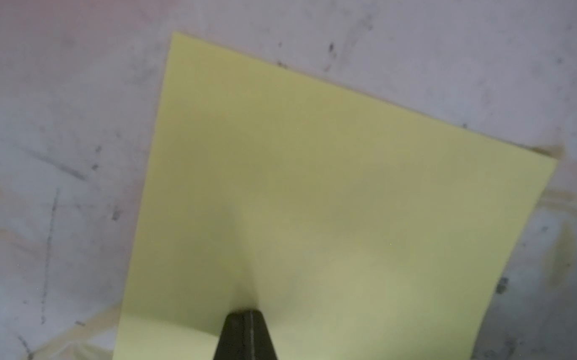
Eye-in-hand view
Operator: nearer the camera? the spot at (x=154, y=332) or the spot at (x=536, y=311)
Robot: In the depth comparison of the spot at (x=154, y=332) and the spot at (x=536, y=311), the closer one is the spot at (x=154, y=332).
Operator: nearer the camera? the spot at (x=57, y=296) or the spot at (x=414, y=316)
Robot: In the depth comparison of the spot at (x=57, y=296) and the spot at (x=414, y=316), the closer one is the spot at (x=57, y=296).
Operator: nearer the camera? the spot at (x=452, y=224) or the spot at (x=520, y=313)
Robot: In the depth comparison of the spot at (x=452, y=224) and the spot at (x=520, y=313), the closer one is the spot at (x=452, y=224).
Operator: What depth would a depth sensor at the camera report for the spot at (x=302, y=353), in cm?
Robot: The spot at (x=302, y=353) lies at roughly 10.8cm from the camera.
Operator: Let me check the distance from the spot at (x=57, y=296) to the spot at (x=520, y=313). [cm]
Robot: The straight-line distance between the spot at (x=57, y=296) and the spot at (x=520, y=313) is 16.5cm.
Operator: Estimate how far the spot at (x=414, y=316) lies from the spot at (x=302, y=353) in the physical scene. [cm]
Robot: The spot at (x=302, y=353) and the spot at (x=414, y=316) are 4.3cm apart.
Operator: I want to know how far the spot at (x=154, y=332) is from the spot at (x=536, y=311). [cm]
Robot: The spot at (x=154, y=332) and the spot at (x=536, y=311) are 14.4cm apart.
